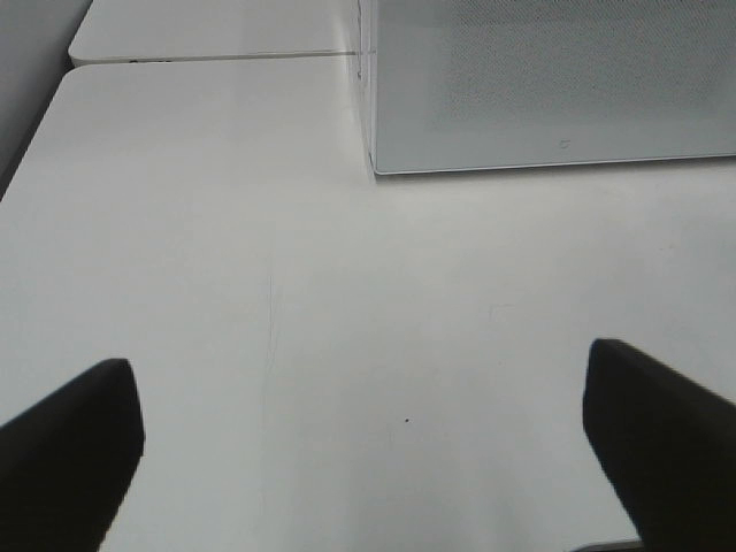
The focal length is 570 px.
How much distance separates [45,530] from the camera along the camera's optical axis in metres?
0.087

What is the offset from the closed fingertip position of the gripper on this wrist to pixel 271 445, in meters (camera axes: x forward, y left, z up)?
(0.256, 0.062, -0.097)

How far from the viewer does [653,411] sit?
0.097m

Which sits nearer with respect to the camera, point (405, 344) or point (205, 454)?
point (205, 454)

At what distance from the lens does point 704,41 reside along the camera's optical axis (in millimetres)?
451

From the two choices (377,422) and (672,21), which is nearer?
(377,422)

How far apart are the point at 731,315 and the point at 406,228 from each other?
0.864 ft

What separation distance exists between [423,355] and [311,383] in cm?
8.5

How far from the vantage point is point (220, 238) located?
0.499m

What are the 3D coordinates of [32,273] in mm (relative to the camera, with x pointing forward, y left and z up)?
(475, 276, -18)

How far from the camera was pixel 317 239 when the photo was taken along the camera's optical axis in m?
0.497

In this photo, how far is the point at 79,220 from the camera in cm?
51.6

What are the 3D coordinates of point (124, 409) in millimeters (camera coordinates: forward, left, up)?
(114, 48, -32)

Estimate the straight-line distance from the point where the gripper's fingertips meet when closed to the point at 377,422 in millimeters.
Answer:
279

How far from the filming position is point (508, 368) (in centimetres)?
41.3

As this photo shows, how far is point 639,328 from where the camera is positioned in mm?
434

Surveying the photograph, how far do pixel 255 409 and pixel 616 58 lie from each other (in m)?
0.388

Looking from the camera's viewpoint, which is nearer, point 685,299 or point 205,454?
point 205,454

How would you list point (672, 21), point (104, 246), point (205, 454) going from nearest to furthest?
point (205, 454), point (672, 21), point (104, 246)

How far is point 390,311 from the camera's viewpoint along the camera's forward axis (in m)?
0.447

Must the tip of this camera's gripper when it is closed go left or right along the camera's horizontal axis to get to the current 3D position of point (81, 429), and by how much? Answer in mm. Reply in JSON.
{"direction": "left", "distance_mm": 49}

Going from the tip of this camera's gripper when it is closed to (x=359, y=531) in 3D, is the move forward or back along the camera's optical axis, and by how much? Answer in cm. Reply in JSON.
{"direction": "forward", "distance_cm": 22.0}

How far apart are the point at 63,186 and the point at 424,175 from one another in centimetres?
34.5

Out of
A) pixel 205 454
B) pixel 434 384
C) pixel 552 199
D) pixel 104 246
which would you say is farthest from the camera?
pixel 552 199

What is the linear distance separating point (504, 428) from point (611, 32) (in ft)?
1.011

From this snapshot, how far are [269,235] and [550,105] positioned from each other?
10.52 inches

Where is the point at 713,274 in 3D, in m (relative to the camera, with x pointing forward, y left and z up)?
(0.468, -0.284, -0.019)
